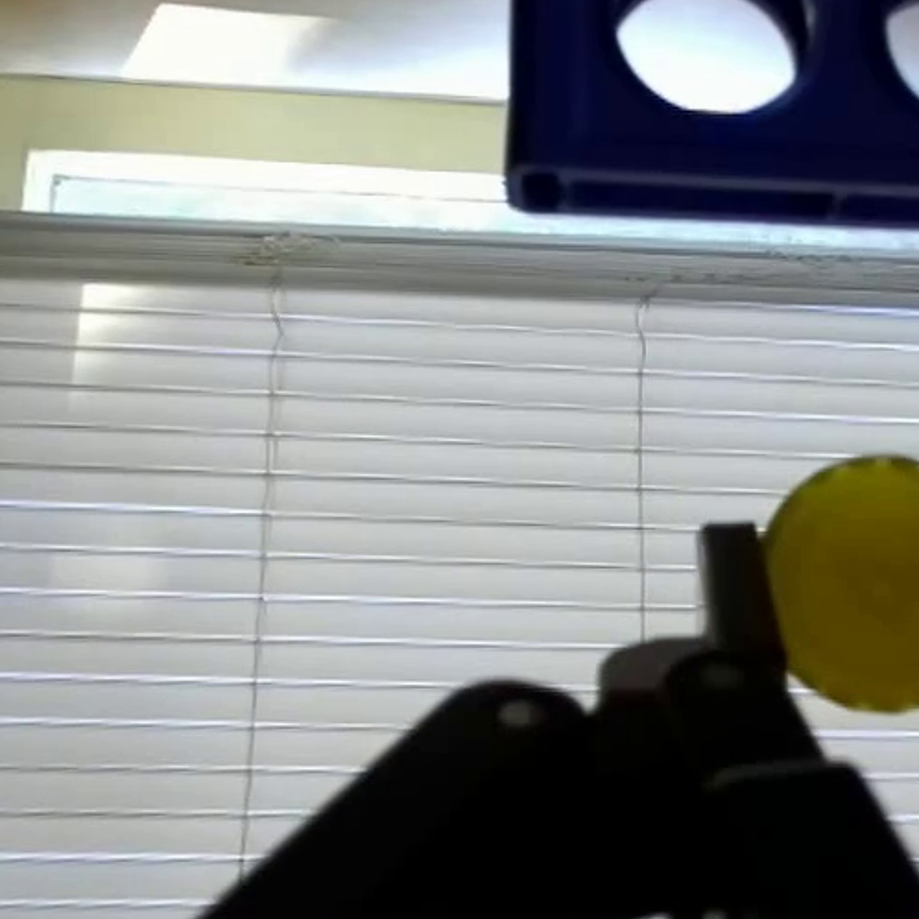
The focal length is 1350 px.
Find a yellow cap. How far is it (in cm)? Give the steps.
Location: (883, 541)
Opposite edges: (869, 458), (913, 707)
Size in the image = √((913 − 869)² + (707 − 458)²) = 253 px
True size ≈ 2.8 cm
Distance from the camera = focal length × true size ÷ size in the image = 1350 × 2.8 ÷ 253 = 14.9 cm
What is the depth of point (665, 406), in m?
0.727
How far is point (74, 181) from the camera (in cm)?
75.1
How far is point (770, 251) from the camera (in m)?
0.747
